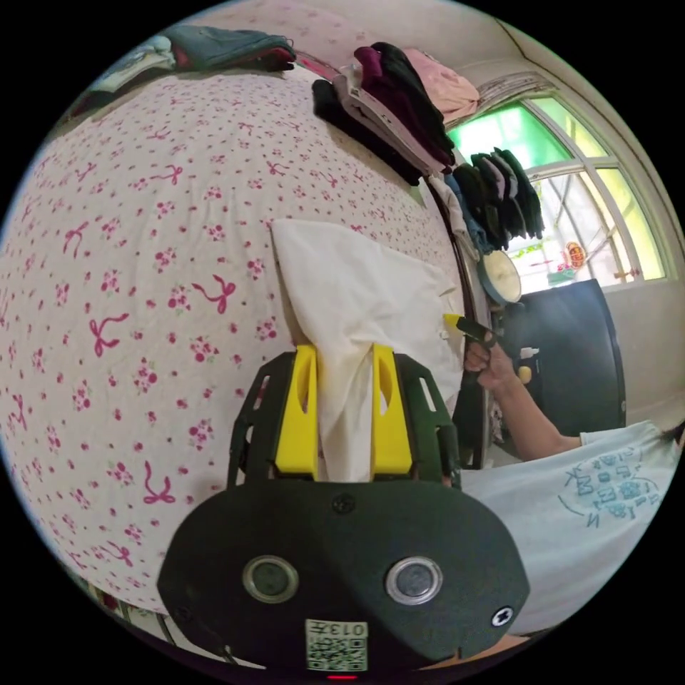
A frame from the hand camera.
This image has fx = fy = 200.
pixel (270,454) depth value: 63 millimeters
real distance pixel (274,464) to pixel (207,443): 73 millimeters
pixel (180,337) camera range: 98 millimeters
pixel (207,443) depth estimate: 99 millimeters
